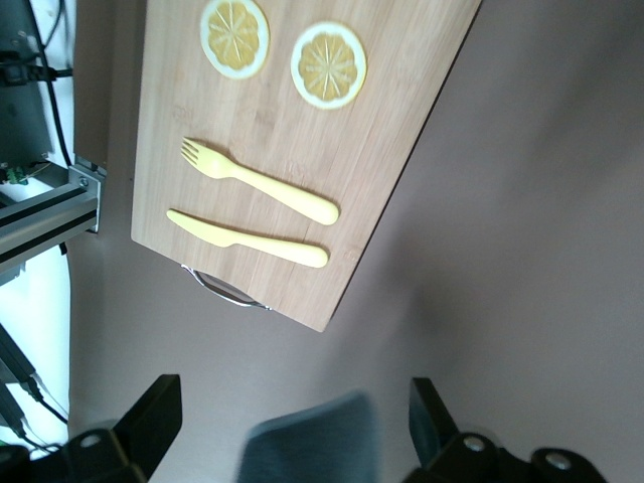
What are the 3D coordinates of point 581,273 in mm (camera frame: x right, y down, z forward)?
(211, 25, 318)

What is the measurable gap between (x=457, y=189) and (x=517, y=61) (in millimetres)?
100

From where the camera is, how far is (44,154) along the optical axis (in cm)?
42.1

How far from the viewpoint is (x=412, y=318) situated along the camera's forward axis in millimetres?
385

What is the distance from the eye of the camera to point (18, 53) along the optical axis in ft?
1.190

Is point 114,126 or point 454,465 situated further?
point 114,126

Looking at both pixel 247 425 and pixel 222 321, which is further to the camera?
pixel 247 425

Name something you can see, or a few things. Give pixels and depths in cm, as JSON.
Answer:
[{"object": "cloth", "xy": [308, 443], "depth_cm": 26.0}]

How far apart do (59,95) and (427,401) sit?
0.444m

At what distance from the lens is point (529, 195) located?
0.304 meters

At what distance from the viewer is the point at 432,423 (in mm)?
116

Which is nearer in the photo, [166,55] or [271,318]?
[166,55]

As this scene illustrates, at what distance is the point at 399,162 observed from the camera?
311mm

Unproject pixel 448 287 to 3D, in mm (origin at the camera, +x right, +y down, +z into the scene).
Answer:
(114, 41, 359)

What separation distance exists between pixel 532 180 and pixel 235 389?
0.425m

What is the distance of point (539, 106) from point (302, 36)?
0.180 meters

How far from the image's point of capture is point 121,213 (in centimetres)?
43.3

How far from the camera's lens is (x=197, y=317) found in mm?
471
